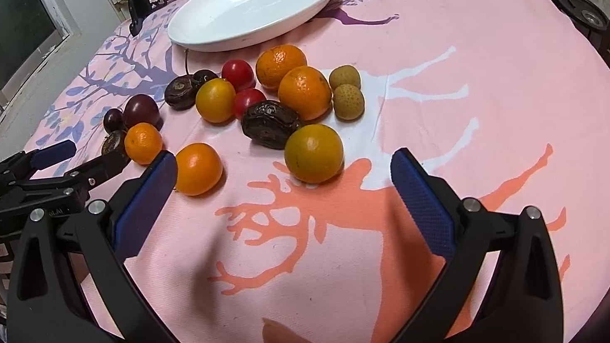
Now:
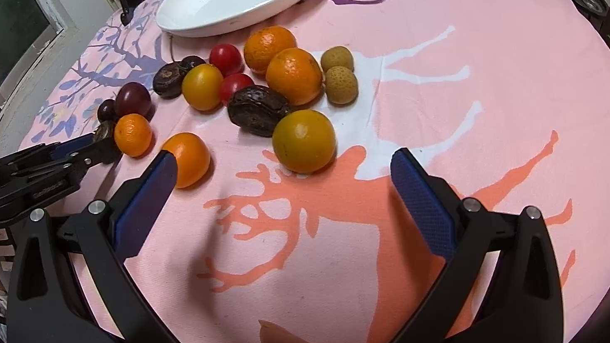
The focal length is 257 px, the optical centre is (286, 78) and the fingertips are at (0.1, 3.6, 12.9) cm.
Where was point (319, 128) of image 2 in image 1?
[329, 141]
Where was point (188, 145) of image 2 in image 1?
[202, 155]
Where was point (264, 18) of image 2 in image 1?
[275, 36]
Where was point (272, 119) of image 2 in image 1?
[284, 132]
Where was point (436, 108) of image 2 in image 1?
[436, 124]
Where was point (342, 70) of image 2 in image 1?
[350, 88]
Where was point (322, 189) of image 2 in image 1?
[329, 199]
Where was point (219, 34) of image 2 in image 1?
[230, 49]
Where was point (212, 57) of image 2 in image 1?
[225, 72]
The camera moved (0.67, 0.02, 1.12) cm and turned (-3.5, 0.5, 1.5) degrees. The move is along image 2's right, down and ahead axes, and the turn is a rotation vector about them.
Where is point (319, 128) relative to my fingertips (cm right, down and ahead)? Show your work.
Same point in image 1: (329, 141)
Lens distortion: small
Corrected for the turn = (329, 141) rotated by (3.5, -0.5, -1.5) degrees = (328, 123)
Shift in x = 328 − 319 = 9 px, too small to triangulate
Estimated depth ≈ 13.6 cm
Right of the camera = (x − centre x) × depth / focal length = (319 − 286) × 13.6 / 257 = 1.7 cm
Down from the camera = (y − centre y) × depth / focal length = (128 − 78) × 13.6 / 257 = 2.6 cm
From the fingertips = (right, down, depth) − fingertips = (1.7, 2.6, 13.6) − (0.1, 3.6, 12.9) = (1.6, -1.0, 0.7) cm
Between the fingers? maybe
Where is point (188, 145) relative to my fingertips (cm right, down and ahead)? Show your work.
Same point in image 1: (202, 155)
Lens distortion: too large to triangulate
Estimated depth ≈ 15.5 cm
Right of the camera ≈ -6.4 cm
Down from the camera ≈ 4.3 cm
From the fingertips = (right, down, depth) − fingertips = (-6.4, 4.3, 15.5) − (0.1, 3.6, 12.9) = (-6.5, 0.7, 2.6) cm
Between the fingers? no
